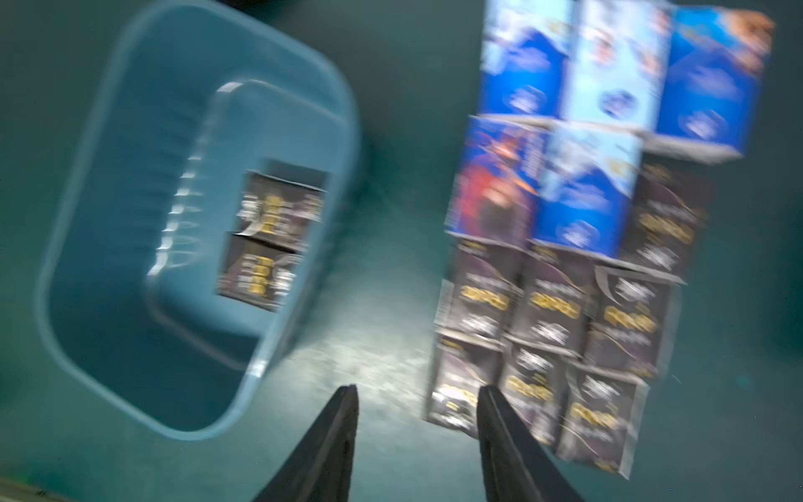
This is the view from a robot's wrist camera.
[request] Sliding a ruler held flat across the picture from its top edge downward, which of the black pack at (631, 328) or the blue-white pack at (525, 34) does the ruler reach first?
1: the black pack
2: the blue-white pack
[reply] 2
[request] If the camera pans right, does the black pack at (631, 328) leave the frame later or earlier than whatever is at the centre right now?
1: earlier
2: later
[reply] 2
[request] If I slice the image with a vertical cut through the gripper, which piece, left or right, would contain the blue-white pack at (525, 34)?
1: right
2: left
[reply] 1
